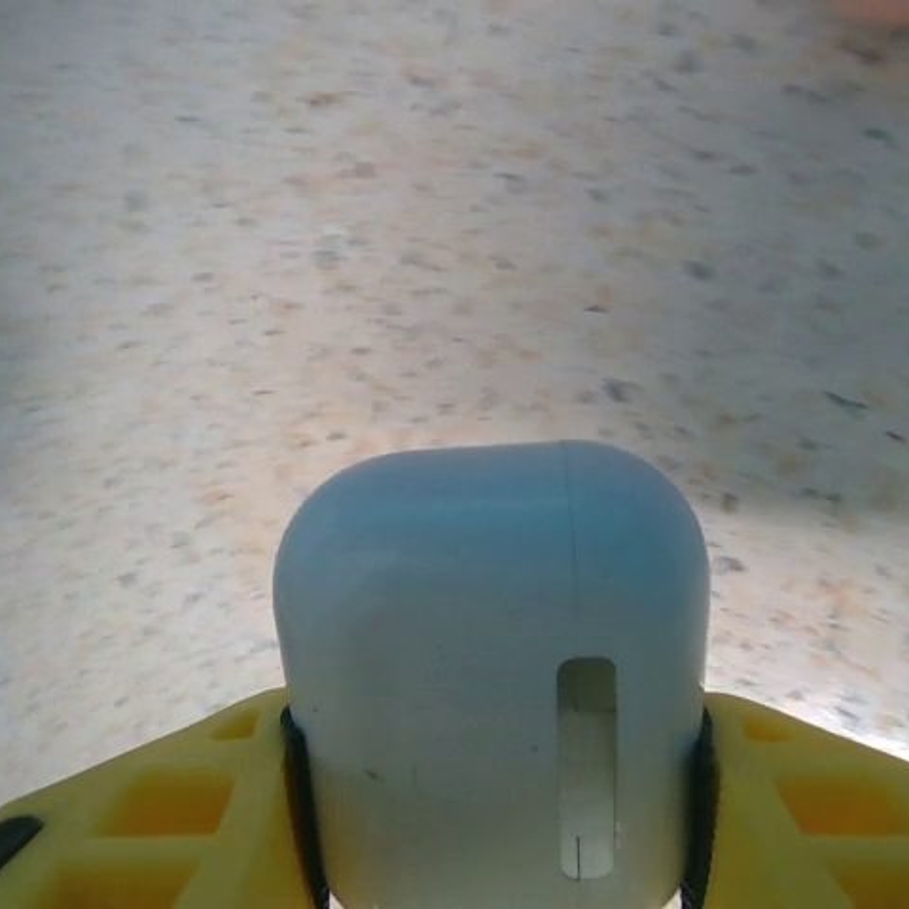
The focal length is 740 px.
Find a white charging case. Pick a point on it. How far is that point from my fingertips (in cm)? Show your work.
Where the fingertips would meet: pixel (506, 737), depth ≈ 9.3 cm
White charging case: pixel (489, 610), depth ≈ 6.7 cm
Ahead = object depth - fingertip depth = 6.7 - 9.3 = -2.6 cm
Right of the fingertips ≈ -0.2 cm
Down from the fingertips ≈ -2.1 cm
Total distance = sqrt(ahead^2 + right^2 + down^2) = sqrt((-2.6)^2 + (-0.2)^2 + (-2.1)^2) = 3.3 cm
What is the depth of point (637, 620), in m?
0.067
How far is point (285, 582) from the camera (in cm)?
7.1
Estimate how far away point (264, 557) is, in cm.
18.8
